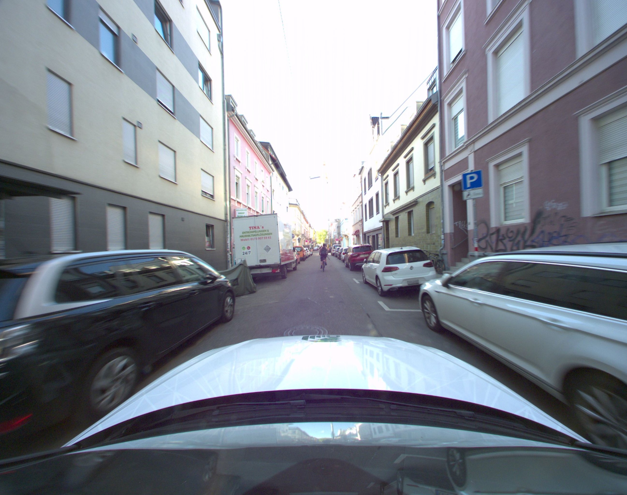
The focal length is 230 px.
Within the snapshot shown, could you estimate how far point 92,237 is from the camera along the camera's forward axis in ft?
20.9

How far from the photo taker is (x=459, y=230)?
1040 centimetres

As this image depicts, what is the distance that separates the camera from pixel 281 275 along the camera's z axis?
11686mm

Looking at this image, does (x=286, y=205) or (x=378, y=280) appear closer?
(x=378, y=280)

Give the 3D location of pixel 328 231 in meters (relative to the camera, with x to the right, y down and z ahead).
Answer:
(3.19, -4.06, 67.76)

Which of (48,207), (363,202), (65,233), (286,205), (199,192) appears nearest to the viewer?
(48,207)

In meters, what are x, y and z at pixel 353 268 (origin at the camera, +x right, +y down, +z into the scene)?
(2.34, 1.46, 15.32)

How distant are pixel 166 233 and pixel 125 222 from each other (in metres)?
1.87

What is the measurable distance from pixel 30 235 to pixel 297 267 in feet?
42.6

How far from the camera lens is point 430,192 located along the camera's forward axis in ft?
39.5

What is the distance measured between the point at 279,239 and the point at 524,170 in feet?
29.3

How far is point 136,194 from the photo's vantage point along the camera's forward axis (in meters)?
8.02

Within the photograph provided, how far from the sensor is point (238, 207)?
17.3 metres

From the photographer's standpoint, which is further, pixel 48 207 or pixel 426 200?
pixel 426 200

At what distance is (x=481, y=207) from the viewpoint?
8185 millimetres

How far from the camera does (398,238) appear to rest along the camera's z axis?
17.3m

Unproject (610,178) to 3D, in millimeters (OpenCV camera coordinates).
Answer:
(5953, -1367, 4766)

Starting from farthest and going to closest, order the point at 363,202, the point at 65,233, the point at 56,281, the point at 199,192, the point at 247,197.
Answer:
1. the point at 363,202
2. the point at 247,197
3. the point at 199,192
4. the point at 65,233
5. the point at 56,281

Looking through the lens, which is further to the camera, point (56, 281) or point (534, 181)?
point (534, 181)

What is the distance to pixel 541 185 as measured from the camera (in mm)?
5944

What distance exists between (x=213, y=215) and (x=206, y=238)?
57.4 inches

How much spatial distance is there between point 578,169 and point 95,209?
11.9 m

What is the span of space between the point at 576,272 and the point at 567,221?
16.3ft
